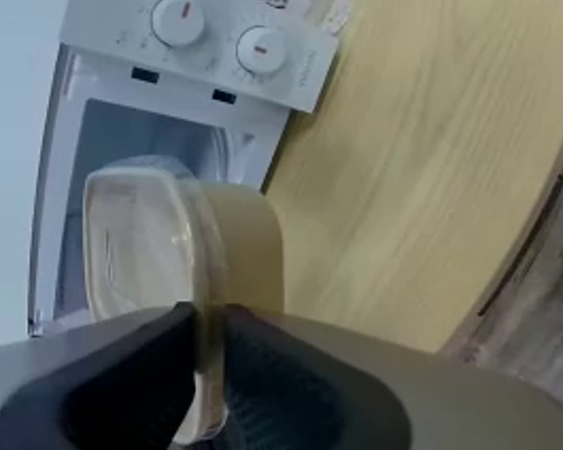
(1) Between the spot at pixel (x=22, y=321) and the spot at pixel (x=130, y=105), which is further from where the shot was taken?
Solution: spot at pixel (x=22, y=321)
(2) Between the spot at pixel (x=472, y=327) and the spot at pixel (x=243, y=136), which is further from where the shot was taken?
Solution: spot at pixel (x=243, y=136)
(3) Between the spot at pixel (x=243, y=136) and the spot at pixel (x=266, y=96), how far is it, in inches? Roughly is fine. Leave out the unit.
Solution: 3
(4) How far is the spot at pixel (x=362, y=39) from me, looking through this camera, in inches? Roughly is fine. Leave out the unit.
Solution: 11
